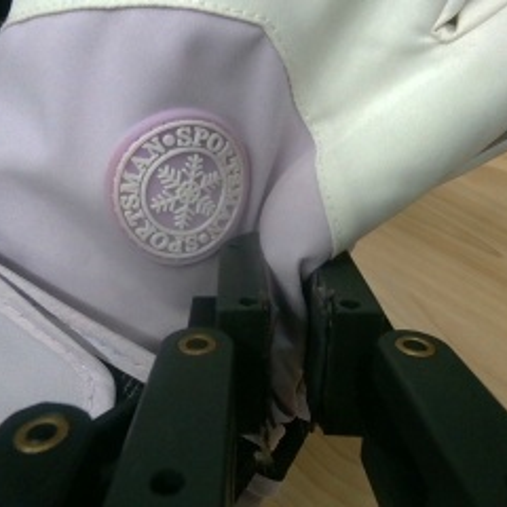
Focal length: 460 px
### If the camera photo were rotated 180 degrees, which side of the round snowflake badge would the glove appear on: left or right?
right

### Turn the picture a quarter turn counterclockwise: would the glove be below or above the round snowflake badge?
below

